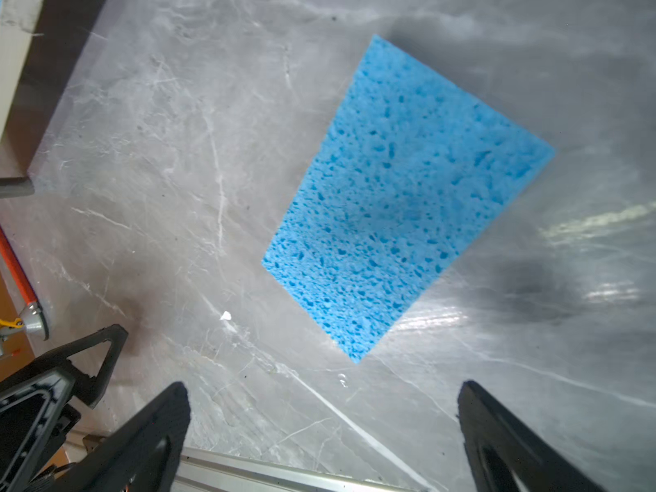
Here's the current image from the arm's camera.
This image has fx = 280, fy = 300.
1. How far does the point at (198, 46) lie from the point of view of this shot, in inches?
6.8 inches
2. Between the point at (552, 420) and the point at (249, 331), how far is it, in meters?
0.181 meters
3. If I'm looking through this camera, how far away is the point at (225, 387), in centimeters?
24.4 centimeters
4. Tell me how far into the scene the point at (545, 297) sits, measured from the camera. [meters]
0.116 meters
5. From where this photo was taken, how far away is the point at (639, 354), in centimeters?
10.6 centimeters
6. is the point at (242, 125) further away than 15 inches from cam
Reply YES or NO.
NO
